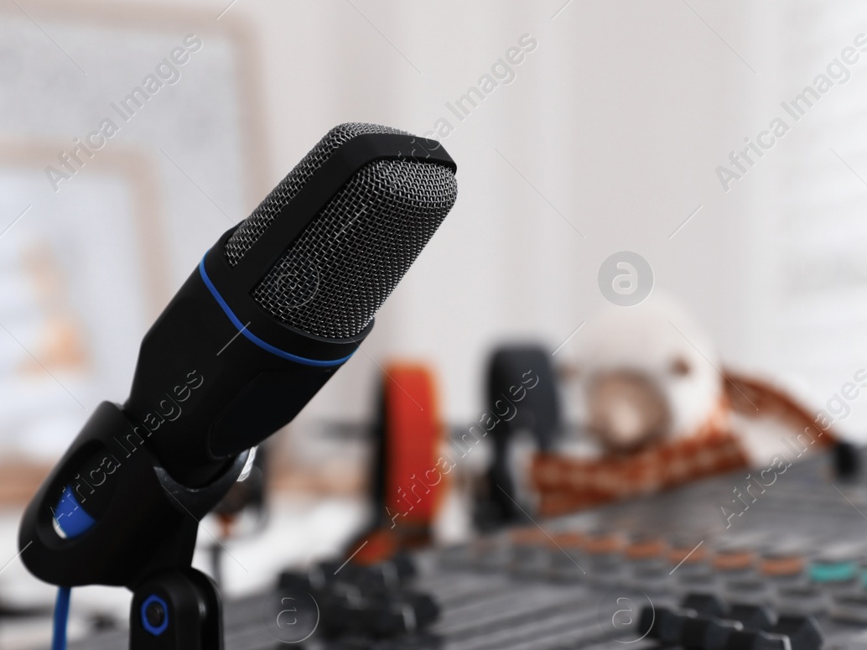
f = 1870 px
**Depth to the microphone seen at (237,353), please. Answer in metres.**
0.540

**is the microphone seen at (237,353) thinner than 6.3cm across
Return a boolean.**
true

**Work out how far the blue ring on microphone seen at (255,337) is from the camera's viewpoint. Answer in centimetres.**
53.8

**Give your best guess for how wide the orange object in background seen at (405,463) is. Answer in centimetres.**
4.6

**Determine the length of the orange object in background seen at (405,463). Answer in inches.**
4.8

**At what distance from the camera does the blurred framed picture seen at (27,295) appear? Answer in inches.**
61.0

